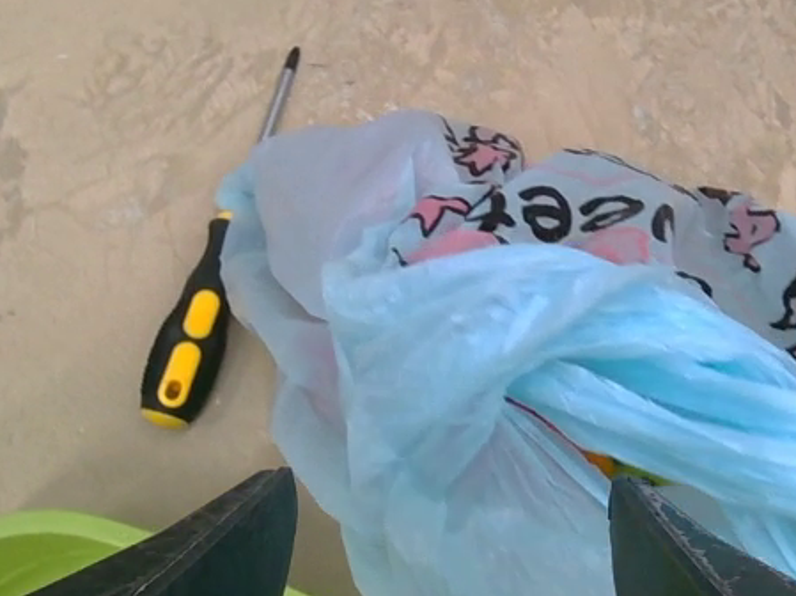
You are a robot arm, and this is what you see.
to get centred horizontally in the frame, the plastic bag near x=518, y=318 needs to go left.
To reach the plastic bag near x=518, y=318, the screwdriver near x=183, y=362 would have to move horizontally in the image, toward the right.
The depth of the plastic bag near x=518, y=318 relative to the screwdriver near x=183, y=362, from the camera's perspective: closer.
